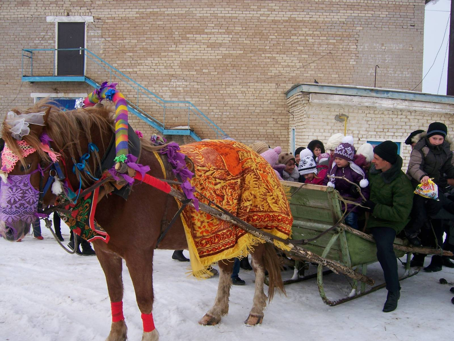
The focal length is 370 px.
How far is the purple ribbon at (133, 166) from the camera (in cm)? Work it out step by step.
Edge pixels: (114, 160), (142, 180)
Actual size ≈ 21.8 cm
Size in the image = √((142 − 114)² + (180 − 160)²) = 34 px
Distance = focal length × actual size ÷ size in the image = 370 × 21.8 ÷ 34 = 237.2 cm
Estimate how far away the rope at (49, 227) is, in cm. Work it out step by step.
Edge pixels: (44, 218), (75, 253)
Actual size ≈ 33.7 cm
Size in the image = √((75 − 44)² + (253 − 218)²) = 47 px
Distance = focal length × actual size ÷ size in the image = 370 × 33.7 ÷ 47 = 265.3 cm
